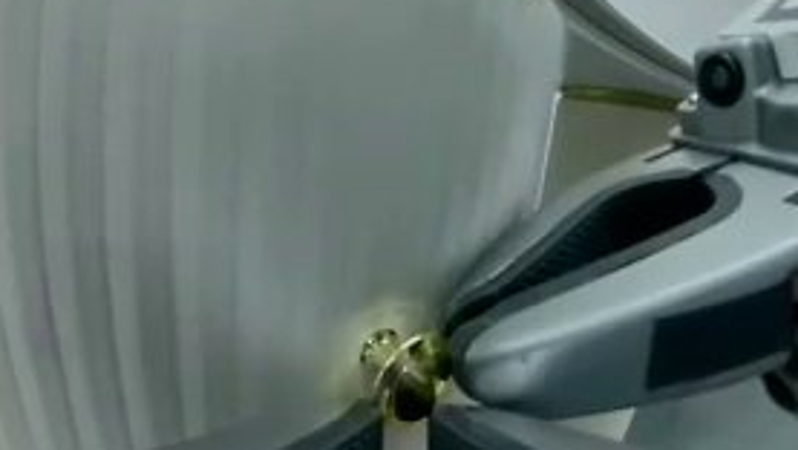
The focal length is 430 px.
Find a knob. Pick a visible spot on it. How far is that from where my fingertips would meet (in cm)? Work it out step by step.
Where the fingertips would meet: at (437, 390), depth ≈ 11.0 cm
Knob: at (399, 370), depth ≈ 11.0 cm
Ahead = object depth - fingertip depth = 11.0 - 11.0 = 0.0 cm
Right of the fingertips ≈ -1.0 cm
Down from the fingertips ≈ -0.6 cm
Straight-line distance = √(ahead² + right² + down²) = √(0.0² + (-1.0)² + (-0.6)²) = 1.2 cm
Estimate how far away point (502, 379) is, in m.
0.089
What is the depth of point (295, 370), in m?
0.109
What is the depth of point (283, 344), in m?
0.107
